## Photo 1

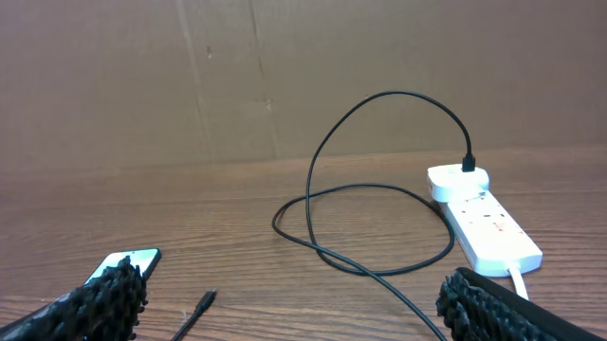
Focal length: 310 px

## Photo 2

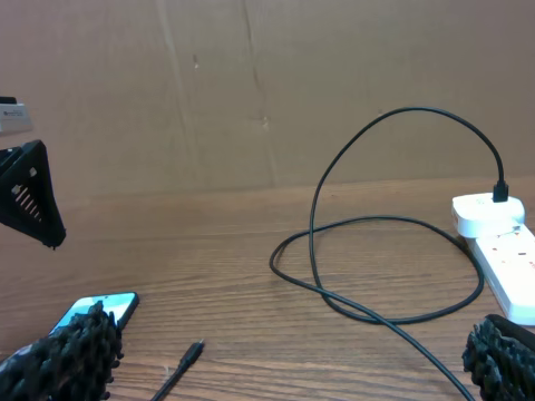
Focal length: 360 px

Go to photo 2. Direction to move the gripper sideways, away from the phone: right.
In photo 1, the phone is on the left.
